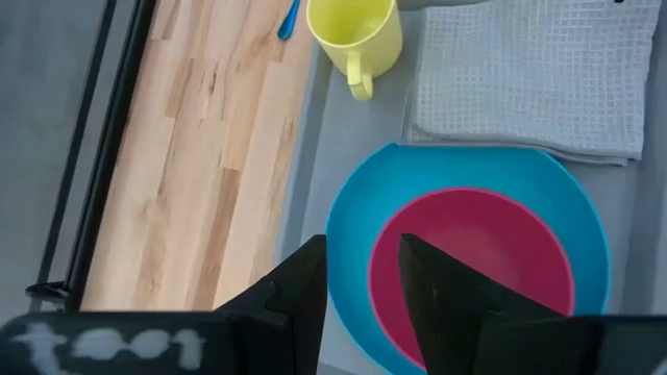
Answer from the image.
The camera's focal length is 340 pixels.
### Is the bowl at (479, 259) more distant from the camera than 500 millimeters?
nope

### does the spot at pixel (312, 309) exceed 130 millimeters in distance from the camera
nope

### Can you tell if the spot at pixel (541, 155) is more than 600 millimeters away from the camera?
nope

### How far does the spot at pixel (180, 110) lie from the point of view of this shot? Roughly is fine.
486 millimeters

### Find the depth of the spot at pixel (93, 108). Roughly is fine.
526 millimeters

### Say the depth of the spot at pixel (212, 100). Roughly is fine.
471 millimeters

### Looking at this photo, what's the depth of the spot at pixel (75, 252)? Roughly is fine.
495 millimeters

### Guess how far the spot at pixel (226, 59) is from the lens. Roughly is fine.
472 millimeters

